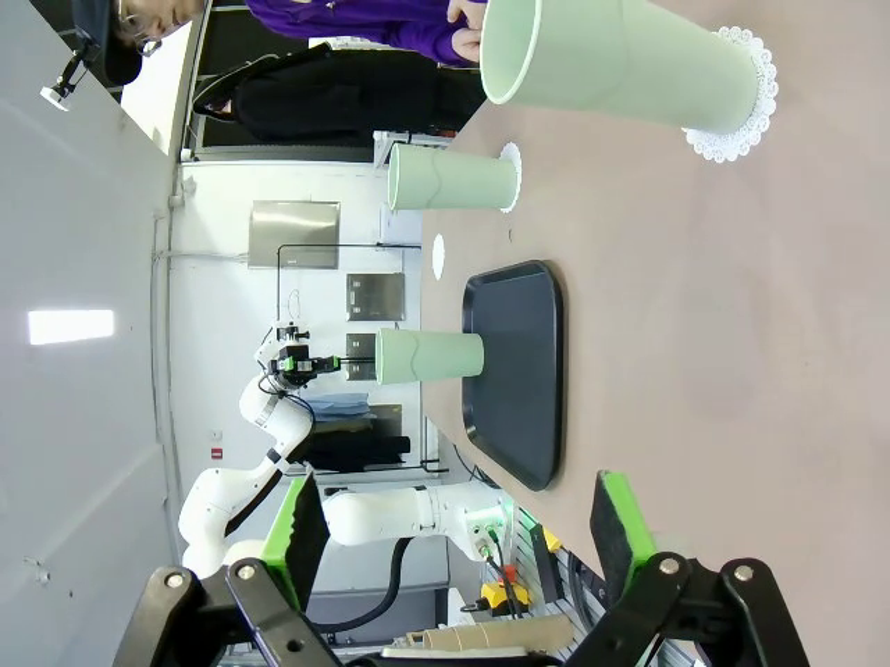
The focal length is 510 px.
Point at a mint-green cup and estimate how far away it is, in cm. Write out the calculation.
Position in the image: (409, 355)
Endpoints: (429, 332), (429, 380)
Size in pixels = 380 - 332 = 48 px
Physical size ≈ 7.0 cm
Distance from the camera = focal length × physical size / size in pixels = 510 × 7.0 / 48 = 74.4 cm
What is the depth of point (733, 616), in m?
0.081
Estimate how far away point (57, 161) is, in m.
2.053
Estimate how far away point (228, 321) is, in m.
4.099
